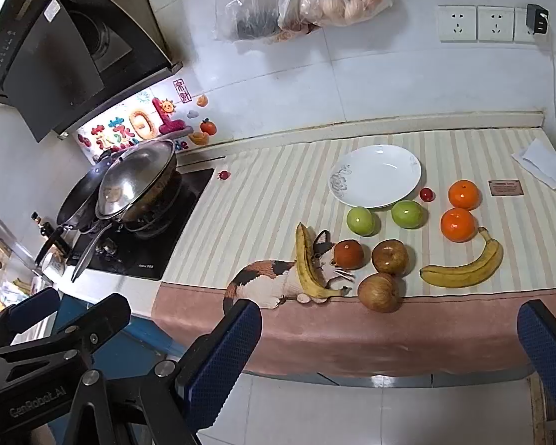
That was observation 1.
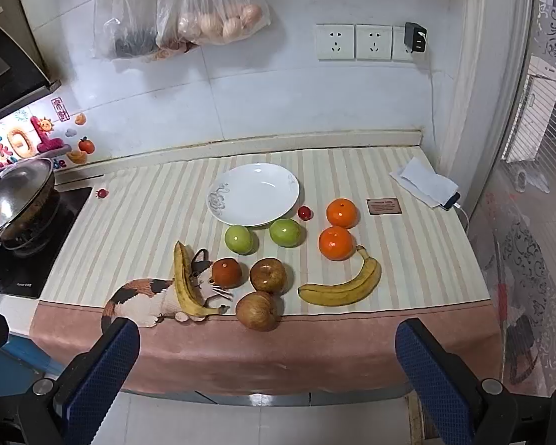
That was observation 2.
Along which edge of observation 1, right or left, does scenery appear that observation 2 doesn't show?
Left.
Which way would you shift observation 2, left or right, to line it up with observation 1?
Right.
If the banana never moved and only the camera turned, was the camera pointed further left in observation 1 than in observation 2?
Yes.
